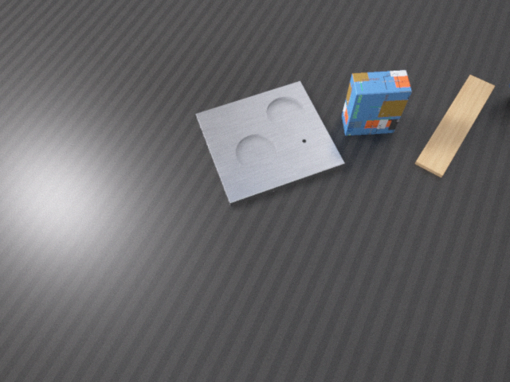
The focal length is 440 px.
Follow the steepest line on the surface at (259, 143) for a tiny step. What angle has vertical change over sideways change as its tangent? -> 0°
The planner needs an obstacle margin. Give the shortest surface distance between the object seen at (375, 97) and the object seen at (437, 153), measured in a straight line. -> 3.6 cm
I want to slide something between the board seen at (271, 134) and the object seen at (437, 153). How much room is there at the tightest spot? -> 7.5 cm
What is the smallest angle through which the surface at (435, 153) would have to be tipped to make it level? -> 0°
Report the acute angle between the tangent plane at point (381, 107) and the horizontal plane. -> 90°
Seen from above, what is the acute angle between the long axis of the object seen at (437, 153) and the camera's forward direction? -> 38°
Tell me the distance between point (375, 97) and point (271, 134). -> 11.4 cm
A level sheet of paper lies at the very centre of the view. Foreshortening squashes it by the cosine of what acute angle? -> 27°
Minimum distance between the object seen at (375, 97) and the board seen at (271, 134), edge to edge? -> 1.9 cm
